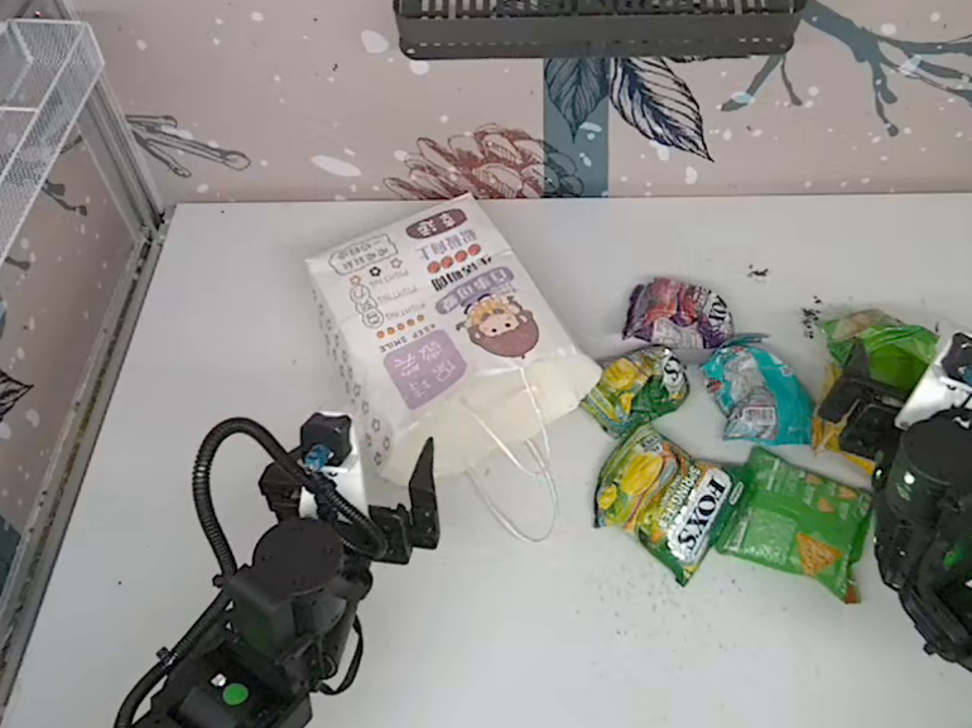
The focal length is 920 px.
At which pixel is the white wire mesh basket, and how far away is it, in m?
(33, 77), 0.933 m
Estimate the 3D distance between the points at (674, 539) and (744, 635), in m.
0.109
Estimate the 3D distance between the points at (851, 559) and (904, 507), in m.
0.265
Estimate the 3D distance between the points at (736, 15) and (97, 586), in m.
0.856
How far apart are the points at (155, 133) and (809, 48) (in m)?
0.819
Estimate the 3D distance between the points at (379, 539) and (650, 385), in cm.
40.6
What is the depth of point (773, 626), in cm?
87.8
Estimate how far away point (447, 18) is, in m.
0.938
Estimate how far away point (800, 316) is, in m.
1.116
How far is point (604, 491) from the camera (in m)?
0.937
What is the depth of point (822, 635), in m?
0.870
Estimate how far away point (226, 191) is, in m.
1.239
